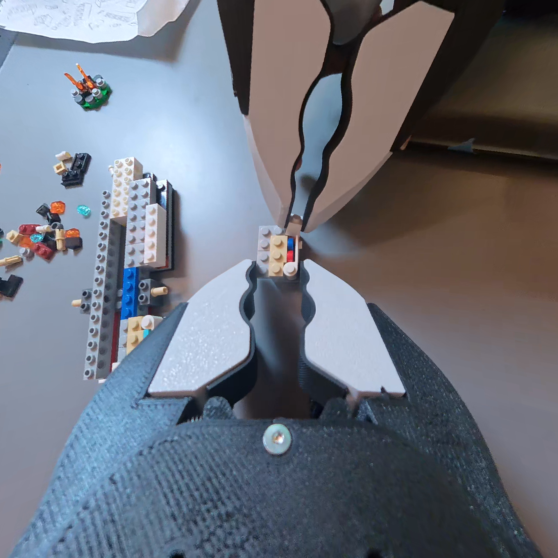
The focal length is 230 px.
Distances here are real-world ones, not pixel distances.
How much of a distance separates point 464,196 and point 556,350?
0.094 meters

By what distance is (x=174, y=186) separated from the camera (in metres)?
0.178

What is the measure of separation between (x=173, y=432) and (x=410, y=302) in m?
0.130

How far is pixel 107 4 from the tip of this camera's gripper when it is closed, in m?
0.326

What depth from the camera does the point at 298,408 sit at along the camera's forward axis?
0.129 metres

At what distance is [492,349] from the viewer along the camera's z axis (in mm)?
123

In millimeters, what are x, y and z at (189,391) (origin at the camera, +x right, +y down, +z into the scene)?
(-24, 30, 63)

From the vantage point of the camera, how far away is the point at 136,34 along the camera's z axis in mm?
207

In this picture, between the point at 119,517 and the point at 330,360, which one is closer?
the point at 119,517

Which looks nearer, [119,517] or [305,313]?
[119,517]

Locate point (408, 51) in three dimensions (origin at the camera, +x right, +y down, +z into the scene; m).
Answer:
(0.045, -0.079, 0.081)

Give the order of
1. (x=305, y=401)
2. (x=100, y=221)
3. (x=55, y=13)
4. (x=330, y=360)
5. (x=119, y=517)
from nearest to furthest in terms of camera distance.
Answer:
(x=119, y=517) < (x=330, y=360) < (x=305, y=401) < (x=100, y=221) < (x=55, y=13)

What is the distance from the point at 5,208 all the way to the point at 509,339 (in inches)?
14.56

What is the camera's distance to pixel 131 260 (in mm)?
147

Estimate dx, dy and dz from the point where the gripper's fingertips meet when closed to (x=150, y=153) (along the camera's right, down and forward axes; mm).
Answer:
(-103, -92, 45)

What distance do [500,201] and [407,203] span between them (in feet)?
0.169

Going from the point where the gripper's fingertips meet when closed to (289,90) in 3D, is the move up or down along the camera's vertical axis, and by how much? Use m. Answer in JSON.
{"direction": "up", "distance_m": 0.063}

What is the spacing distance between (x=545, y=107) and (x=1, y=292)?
37.4 cm

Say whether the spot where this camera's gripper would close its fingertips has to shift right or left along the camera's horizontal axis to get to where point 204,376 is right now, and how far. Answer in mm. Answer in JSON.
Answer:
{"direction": "left", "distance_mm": 21}

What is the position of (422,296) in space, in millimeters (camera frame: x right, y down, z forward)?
(82, 10, 134)

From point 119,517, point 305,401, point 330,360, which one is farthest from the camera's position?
point 305,401

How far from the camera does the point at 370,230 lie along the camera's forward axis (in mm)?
148

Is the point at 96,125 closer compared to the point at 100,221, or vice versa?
the point at 100,221

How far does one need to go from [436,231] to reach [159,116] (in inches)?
9.12

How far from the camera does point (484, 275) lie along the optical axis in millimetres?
132

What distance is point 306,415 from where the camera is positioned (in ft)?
0.420

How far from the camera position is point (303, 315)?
109 millimetres
